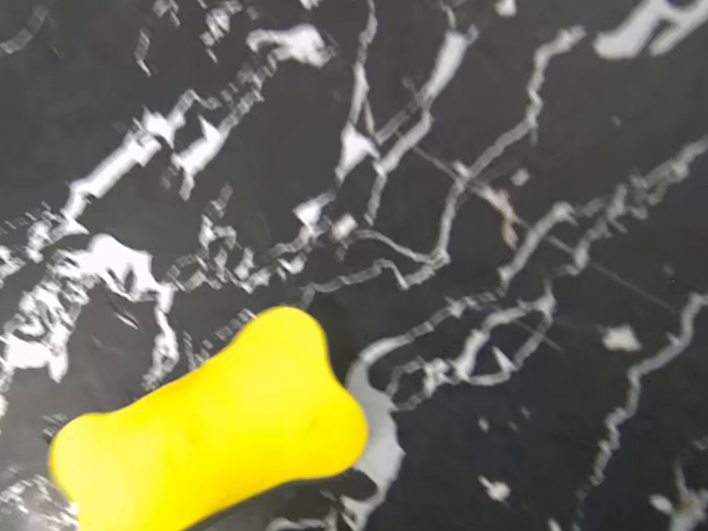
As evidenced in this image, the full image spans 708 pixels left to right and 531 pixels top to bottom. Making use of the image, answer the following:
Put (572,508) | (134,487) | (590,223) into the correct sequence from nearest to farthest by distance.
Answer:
(134,487) → (572,508) → (590,223)

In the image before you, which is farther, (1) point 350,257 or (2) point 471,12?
(2) point 471,12

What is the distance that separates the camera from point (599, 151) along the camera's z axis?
0.166 meters

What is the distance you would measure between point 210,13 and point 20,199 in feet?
0.254

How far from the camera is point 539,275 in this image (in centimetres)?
15.6

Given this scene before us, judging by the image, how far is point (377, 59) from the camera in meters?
0.172

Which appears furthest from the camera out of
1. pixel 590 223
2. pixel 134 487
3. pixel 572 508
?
pixel 590 223

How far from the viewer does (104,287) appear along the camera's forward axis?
0.488 feet

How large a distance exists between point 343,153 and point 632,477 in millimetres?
97

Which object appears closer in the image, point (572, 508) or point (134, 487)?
point (134, 487)

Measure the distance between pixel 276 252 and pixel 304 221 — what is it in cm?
1.1

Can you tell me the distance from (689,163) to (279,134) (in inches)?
3.76

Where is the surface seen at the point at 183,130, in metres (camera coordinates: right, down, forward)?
(-0.050, -0.037, 0.164)

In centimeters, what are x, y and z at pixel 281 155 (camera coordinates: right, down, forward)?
(-2.1, -2.8, 16.3)

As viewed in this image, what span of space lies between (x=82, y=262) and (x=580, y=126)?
0.132m

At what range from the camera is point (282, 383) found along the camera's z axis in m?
0.122

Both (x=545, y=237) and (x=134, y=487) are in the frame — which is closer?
(x=134, y=487)

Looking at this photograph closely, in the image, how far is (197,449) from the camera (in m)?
0.116

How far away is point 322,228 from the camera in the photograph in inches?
6.18

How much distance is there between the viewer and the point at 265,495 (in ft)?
0.441

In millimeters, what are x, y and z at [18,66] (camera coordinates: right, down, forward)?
(-107, -62, 169)

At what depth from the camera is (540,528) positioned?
0.138 metres
